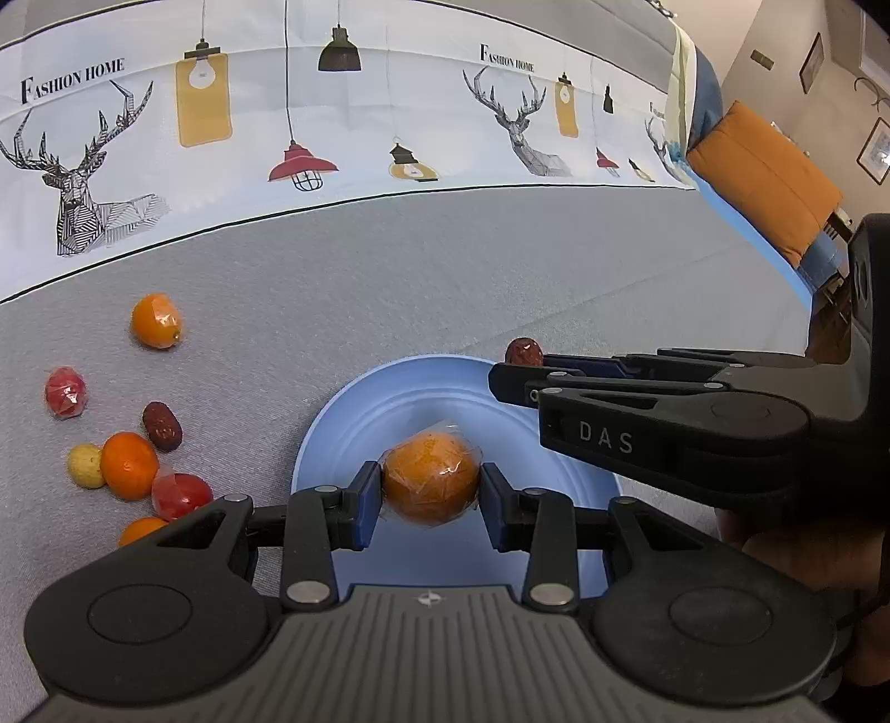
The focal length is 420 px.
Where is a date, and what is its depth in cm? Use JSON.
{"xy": [524, 351], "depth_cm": 20.8}
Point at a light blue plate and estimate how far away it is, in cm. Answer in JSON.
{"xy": [345, 423], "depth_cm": 23.4}
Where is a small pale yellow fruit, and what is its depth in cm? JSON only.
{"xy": [85, 466], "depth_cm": 16.1}
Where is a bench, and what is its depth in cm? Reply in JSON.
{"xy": [445, 288], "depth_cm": 35.3}
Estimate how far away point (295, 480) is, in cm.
19.3
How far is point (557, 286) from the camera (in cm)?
40.2
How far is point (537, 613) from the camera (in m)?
0.056
